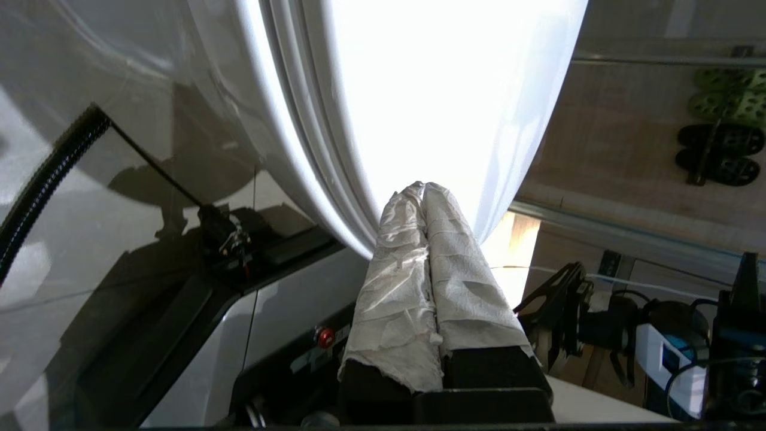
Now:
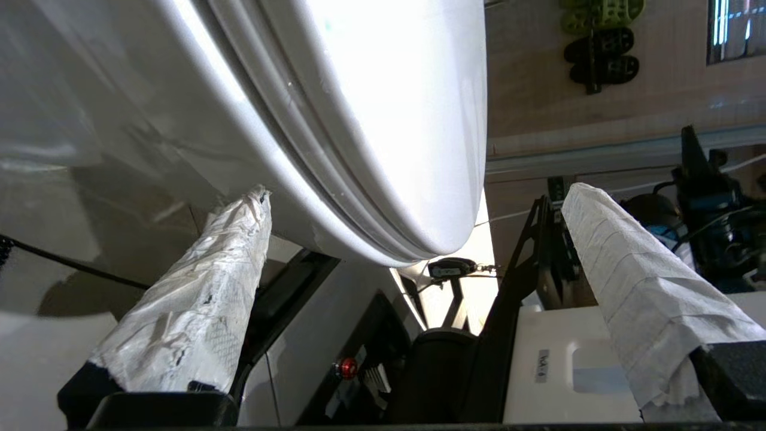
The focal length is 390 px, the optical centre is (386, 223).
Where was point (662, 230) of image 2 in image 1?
[681, 345]
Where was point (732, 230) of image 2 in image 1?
[758, 376]
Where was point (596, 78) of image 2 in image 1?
[704, 170]
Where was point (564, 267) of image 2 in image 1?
[567, 338]
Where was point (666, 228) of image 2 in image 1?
[686, 344]
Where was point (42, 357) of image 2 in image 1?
[98, 220]
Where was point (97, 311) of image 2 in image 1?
[150, 202]
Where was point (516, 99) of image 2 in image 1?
[608, 161]
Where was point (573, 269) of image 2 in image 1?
[576, 343]
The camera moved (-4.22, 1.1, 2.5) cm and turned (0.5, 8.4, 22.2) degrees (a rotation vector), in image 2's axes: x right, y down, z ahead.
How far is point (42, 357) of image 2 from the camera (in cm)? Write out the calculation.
In image 1: (98, 220)
Lens distortion: small
Corrected for the turn = (98, 220) rotated by (-0.5, -8.4, -22.2) degrees = (24, 359)
Disparity in x = 24 - 42 = -18 px
Pixels from centre = 24 - 386 = -362 px
Depth = (focal length * move right - pixels from centre * move ahead) / disparity = (390 * (-4.22) - (-362) * 2.5) / (-18) = (-1645.8 - (-905)) / (-18) = -740.8 / (-18) = 41.2 cm
